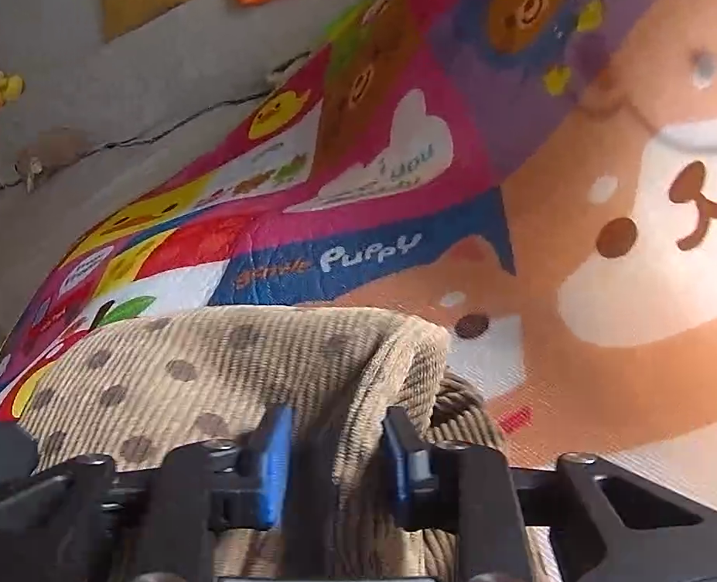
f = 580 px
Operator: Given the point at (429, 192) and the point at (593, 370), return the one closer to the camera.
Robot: The point at (593, 370), by the look of it.
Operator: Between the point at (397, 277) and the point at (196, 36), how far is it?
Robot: I'd say 1111 millimetres.
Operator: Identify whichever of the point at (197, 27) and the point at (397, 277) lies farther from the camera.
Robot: It's the point at (197, 27).
